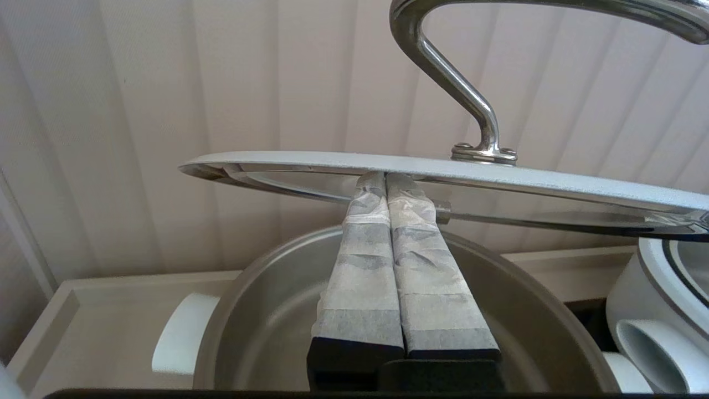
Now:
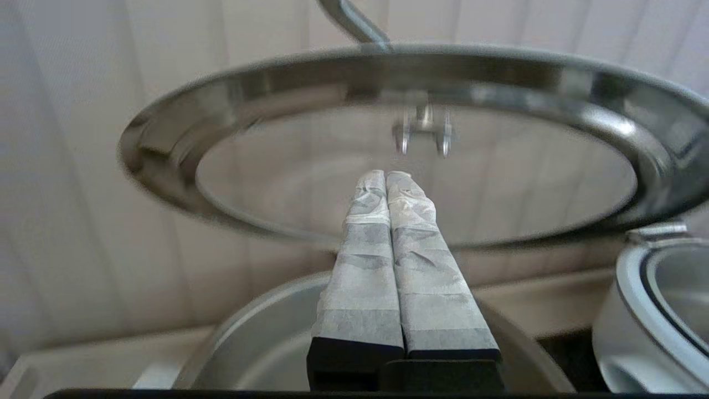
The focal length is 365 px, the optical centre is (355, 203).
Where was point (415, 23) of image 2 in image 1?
out of view
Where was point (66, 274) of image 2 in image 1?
[107, 208]
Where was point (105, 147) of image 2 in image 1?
[151, 84]
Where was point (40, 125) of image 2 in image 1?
[92, 58]
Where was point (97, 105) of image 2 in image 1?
[146, 40]
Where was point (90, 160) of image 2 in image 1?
[136, 97]
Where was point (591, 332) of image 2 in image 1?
[605, 302]
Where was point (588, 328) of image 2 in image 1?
[602, 299]
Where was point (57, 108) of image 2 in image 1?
[109, 41]
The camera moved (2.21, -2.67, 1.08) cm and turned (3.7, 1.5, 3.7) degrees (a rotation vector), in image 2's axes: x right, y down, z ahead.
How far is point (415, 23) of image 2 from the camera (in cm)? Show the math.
In image 1: out of view, so can't triangulate
Estimated depth ≈ 34.4 cm
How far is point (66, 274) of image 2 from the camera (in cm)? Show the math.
In image 1: (107, 208)
Lens distortion: small
With the camera's turn undone = (107, 208) rotated by (-3.7, -1.5, -3.7) degrees = (93, 249)
Shift in x = 93 − 66 = 27 px
Pixels from centre = 93 − 355 = -262 px
Depth = (focal length × move right − pixels from centre × move ahead) ÷ shift = (365 × 2.21 − (-262) × 1.08) ÷ 27 = (806.65 − (-282.96)) ÷ 27 = 1089.61 ÷ 27 = 40.4 cm
